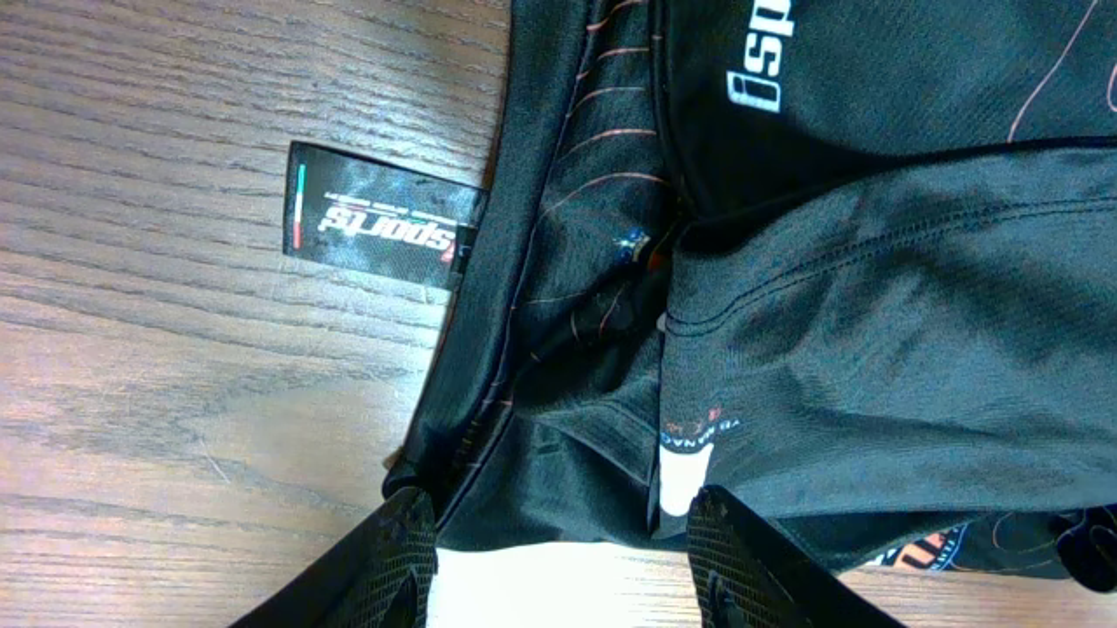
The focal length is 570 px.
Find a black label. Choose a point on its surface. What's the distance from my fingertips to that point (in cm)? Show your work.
Where the fingertips would meet: pixel (557, 515), depth ≈ 9.5 cm
Black label: pixel (377, 217), depth ≈ 14.3 cm
Forward = object depth - fingertip depth = 14.3 - 9.5 = 4.8 cm
Right of the fingertips ≈ -4.6 cm
Down from the fingertips ≈ -5.8 cm
Straight-line distance = √(forward² + right² + down²) = √(4.8² + (-4.6)² + (-5.8)²) = 8.8 cm
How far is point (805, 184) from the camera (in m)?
0.133
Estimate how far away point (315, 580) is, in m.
0.062
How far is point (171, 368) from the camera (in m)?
0.161
